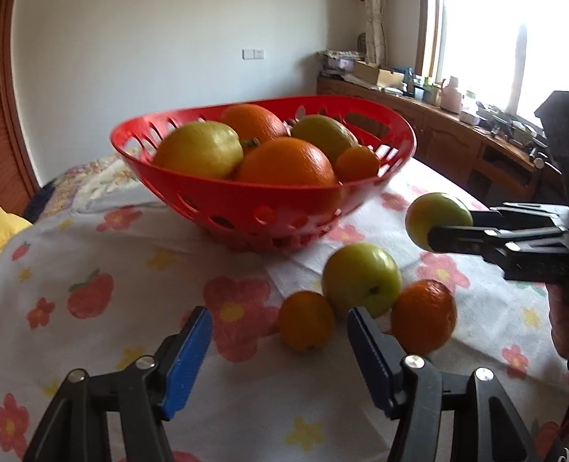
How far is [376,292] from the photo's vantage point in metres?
0.13

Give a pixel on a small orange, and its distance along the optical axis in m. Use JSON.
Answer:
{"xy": [305, 321], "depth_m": 0.127}

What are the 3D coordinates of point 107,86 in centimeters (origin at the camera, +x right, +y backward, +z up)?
(-127.1, -129.6, 107.0)

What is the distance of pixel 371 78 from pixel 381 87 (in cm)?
11.3

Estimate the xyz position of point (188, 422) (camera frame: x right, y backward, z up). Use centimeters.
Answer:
(-5.2, -10.1, -10.1)

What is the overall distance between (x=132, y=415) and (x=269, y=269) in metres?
0.15

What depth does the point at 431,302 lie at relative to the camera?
0.12 m

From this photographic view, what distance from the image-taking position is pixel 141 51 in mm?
1264

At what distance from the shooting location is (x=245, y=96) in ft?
6.06

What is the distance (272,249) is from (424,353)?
0.435 feet

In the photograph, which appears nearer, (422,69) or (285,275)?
(285,275)

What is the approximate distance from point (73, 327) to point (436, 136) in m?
1.53

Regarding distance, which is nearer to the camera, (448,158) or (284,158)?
(284,158)

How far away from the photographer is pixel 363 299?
13.1 cm

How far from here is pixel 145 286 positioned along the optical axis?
172mm

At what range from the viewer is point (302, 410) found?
4.42 inches

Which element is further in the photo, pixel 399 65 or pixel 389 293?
pixel 399 65

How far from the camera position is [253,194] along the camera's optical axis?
0.11 m

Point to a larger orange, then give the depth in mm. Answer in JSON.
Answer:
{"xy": [424, 316], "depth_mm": 121}
